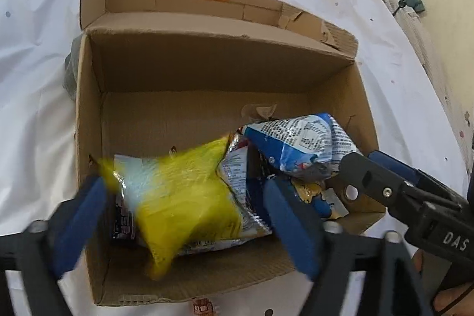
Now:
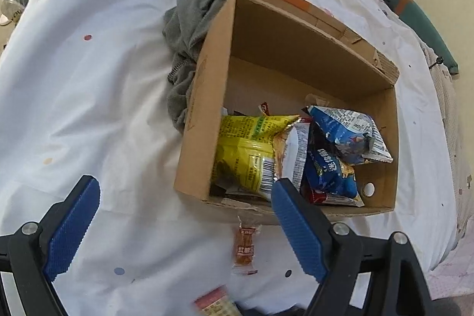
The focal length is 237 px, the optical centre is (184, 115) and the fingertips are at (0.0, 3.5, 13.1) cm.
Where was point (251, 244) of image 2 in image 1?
[207, 302]
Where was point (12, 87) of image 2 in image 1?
out of view
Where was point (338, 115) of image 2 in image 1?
[278, 131]
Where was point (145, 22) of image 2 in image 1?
[48, 77]
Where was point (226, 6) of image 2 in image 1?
[80, 53]
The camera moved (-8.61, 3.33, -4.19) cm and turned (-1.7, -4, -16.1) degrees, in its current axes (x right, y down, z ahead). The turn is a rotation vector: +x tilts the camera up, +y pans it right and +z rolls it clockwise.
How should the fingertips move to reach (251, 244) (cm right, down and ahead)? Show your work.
In image 1: (207, 302)
Lens distortion: too large to triangulate
Depth ≈ 22.3 cm
Right of the camera ≈ 7.3 cm
Down from the camera ≈ 14.0 cm
From the fingertips = (right, down, depth) − fingertips = (7.3, 14.0, 22.3) − (0.0, 3.5, 13.1) = (7.3, 10.5, 9.2) cm
If I closed now, would that point be between the fingertips? no
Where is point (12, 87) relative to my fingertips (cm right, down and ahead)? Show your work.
In image 1: out of view, so can't triangulate
Depth ≈ 22.3 cm
Right of the camera ≈ -20.2 cm
Down from the camera ≈ -3.3 cm
From the fingertips = (right, down, depth) − fingertips = (-20.2, -3.3, 22.3) − (0.0, 3.5, 13.1) = (-20.2, -6.8, 9.2) cm
If I closed now, would that point be between the fingertips? no
